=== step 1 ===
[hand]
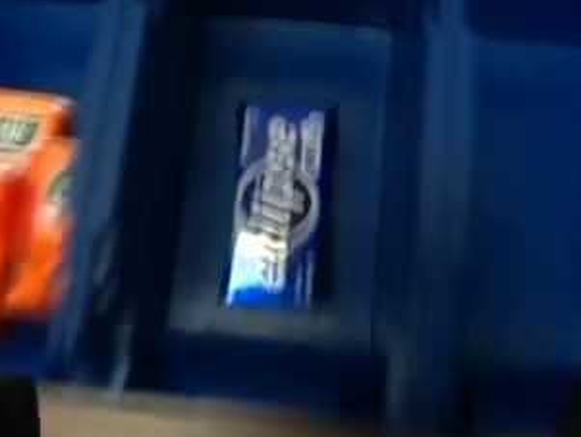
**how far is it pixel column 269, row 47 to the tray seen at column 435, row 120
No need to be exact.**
4 in.

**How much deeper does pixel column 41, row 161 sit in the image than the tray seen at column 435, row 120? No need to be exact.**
2 in.

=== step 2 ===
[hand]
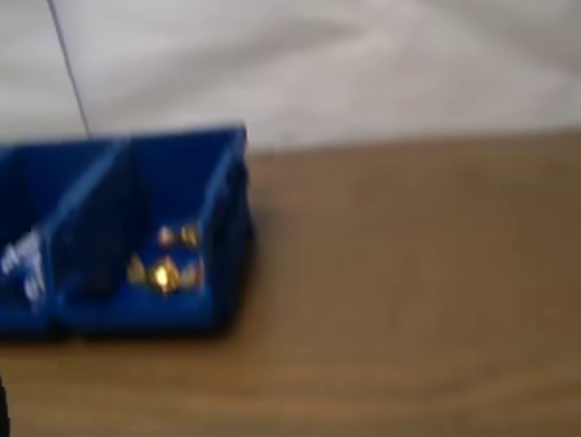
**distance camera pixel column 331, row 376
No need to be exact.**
14 in.

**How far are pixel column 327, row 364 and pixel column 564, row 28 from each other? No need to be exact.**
15 in.

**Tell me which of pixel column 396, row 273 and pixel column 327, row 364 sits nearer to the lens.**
Pixel column 327, row 364.

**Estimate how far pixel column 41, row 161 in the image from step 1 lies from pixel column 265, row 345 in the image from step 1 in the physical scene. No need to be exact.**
4 in.

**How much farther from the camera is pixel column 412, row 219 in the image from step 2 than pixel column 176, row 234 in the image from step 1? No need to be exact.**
10 in.

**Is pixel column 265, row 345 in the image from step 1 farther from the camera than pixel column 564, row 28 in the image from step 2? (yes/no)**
No.

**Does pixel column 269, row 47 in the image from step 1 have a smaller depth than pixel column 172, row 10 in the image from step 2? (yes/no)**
Yes.

